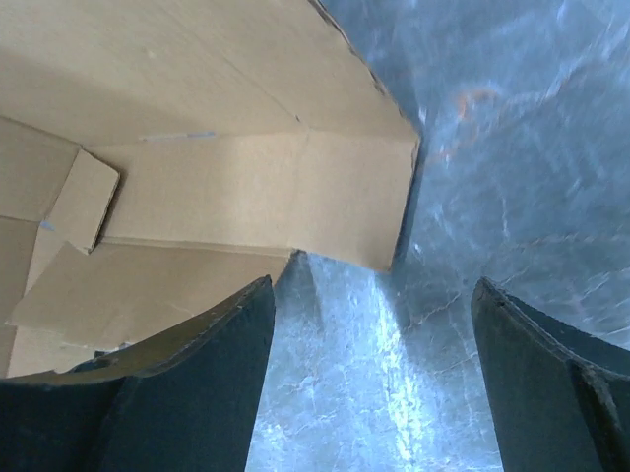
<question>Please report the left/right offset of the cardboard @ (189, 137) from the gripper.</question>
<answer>left 10.4 cm</answer>
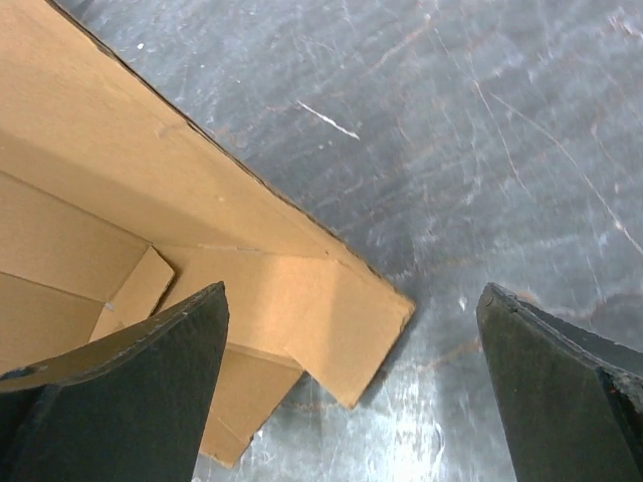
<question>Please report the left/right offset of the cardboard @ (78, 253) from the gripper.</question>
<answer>left 17.4 cm</answer>
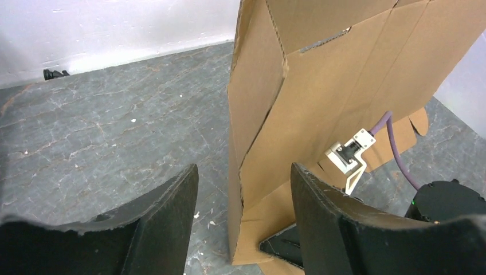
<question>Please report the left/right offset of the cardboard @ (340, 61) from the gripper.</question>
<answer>right 9.2 cm</answer>
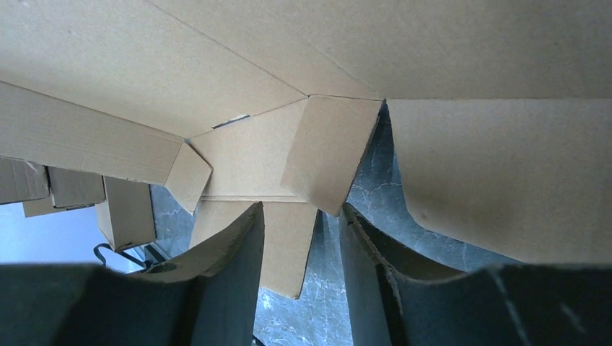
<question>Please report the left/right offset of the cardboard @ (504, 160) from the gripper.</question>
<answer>right 7.2 cm</answer>
